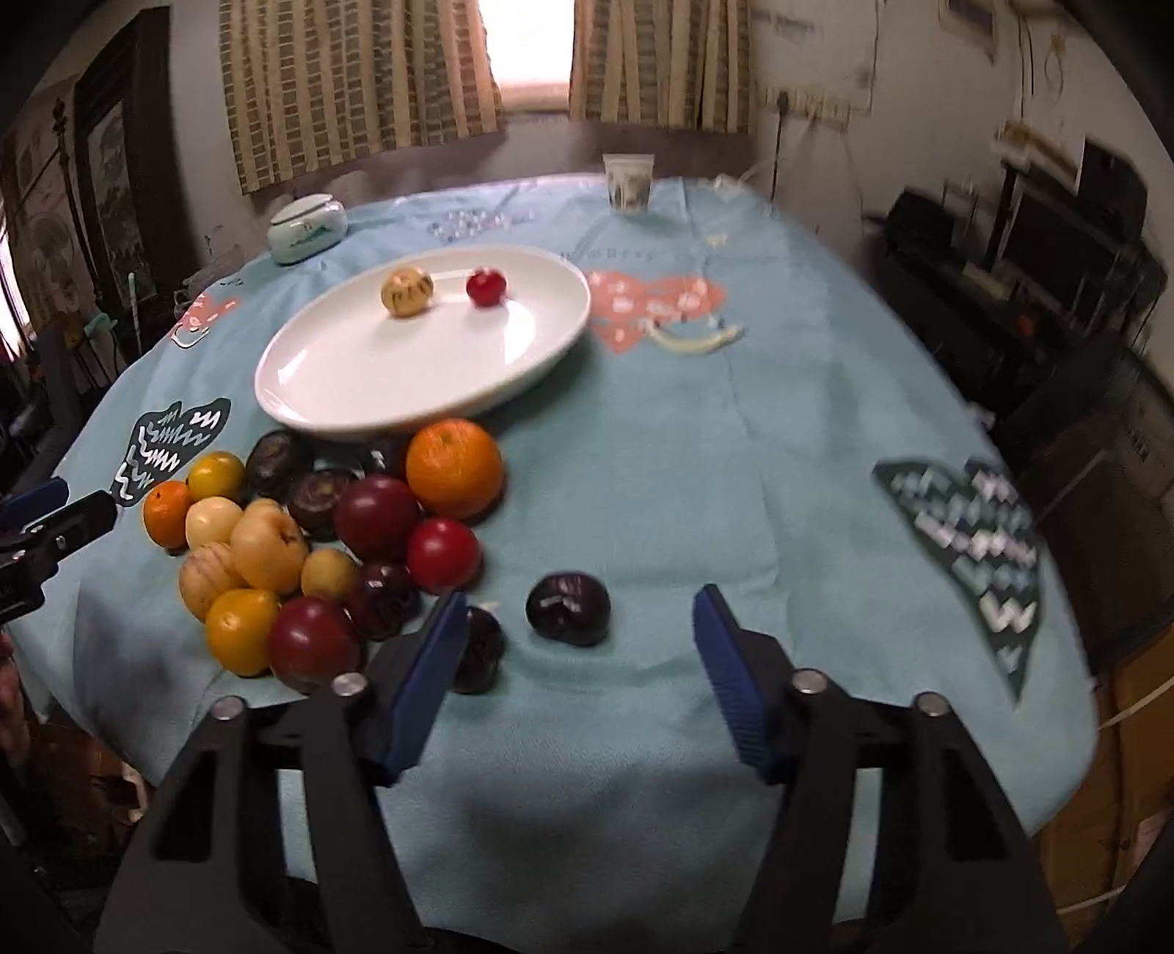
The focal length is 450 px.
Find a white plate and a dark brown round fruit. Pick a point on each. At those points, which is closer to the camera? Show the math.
White plate: at (344, 372), depth ≈ 29.9 cm
Dark brown round fruit: at (569, 607), depth ≈ 16.0 cm
Depths: 16.0 < 29.9
Answer: dark brown round fruit
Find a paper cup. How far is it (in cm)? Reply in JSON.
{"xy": [629, 173], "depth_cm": 50.4}
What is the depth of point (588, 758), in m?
0.13
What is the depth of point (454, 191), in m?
0.69
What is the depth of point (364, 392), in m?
0.28
